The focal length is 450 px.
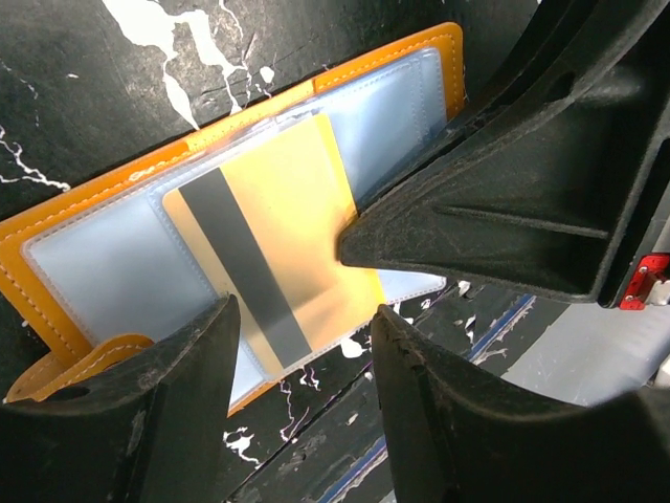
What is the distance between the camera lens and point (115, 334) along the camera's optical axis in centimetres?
12.7

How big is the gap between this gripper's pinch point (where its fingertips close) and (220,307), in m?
0.029

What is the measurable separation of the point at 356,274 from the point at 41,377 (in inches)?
4.12

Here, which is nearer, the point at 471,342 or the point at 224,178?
the point at 224,178

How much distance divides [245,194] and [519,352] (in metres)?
0.263

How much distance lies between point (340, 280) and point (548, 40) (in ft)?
0.323

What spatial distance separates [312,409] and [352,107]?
0.138m

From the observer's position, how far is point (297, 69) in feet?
0.442

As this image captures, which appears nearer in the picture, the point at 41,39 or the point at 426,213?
the point at 41,39

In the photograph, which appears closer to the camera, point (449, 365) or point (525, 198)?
point (449, 365)

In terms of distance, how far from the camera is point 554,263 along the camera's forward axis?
0.151m

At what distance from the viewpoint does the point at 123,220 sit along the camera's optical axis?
117mm

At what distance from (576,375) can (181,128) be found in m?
0.441

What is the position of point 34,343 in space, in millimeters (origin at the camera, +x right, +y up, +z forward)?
(-84, -26, 121)

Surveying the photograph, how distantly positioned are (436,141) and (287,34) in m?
0.057

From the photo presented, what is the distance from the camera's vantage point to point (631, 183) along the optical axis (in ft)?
0.407

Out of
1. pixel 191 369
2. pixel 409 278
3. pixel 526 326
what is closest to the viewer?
pixel 191 369

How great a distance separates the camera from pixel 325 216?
0.151 metres

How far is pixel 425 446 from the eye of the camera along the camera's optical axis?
80 mm

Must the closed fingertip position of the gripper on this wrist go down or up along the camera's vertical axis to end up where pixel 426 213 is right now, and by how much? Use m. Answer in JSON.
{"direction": "up", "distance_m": 0.031}

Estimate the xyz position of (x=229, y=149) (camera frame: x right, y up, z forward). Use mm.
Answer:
(-30, 29, 127)

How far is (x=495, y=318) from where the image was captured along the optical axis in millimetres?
282

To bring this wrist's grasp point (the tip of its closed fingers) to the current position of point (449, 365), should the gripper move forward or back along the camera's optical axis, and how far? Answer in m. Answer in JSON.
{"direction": "back", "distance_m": 0.055}

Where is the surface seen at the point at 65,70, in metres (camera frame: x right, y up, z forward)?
(-0.062, 0.041, 0.100)

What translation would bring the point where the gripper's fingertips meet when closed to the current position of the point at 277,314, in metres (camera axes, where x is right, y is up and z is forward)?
(-0.009, -0.003, 0.010)

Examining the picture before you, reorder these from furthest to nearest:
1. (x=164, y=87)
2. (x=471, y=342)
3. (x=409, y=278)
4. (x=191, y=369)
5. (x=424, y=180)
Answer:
(x=471, y=342) → (x=409, y=278) → (x=424, y=180) → (x=164, y=87) → (x=191, y=369)

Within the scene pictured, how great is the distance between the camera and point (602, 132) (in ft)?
0.429
